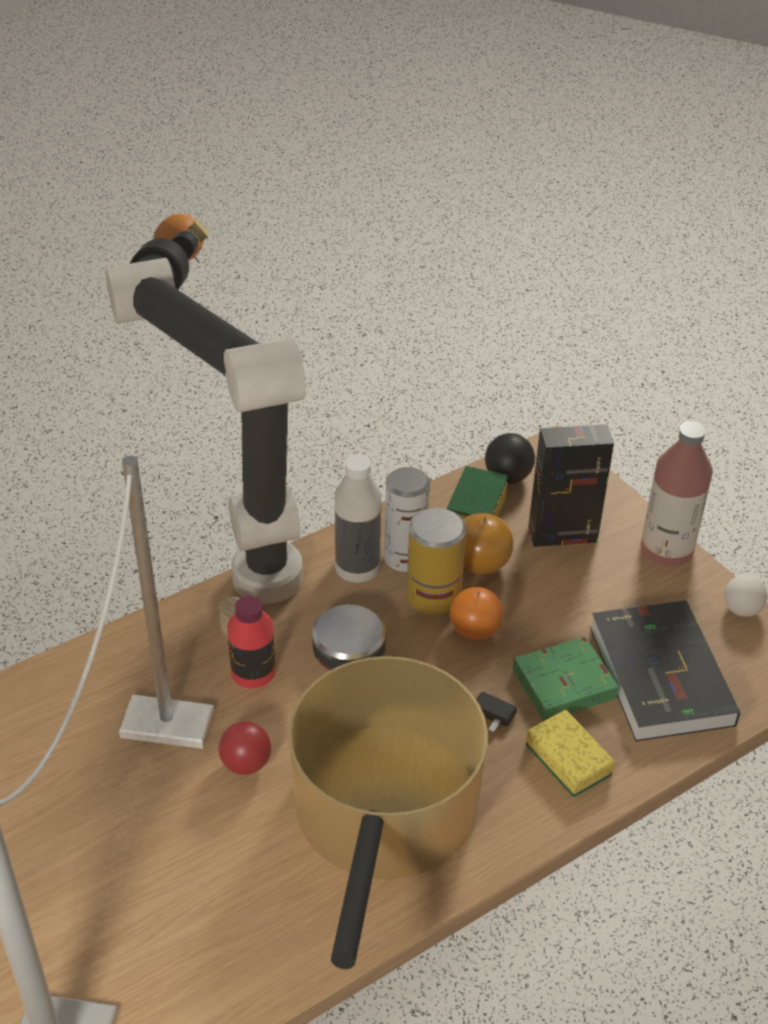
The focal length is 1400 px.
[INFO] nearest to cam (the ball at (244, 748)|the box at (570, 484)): ball
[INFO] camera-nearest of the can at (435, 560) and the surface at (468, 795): surface at (468, 795)
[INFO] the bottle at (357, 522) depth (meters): 1.6
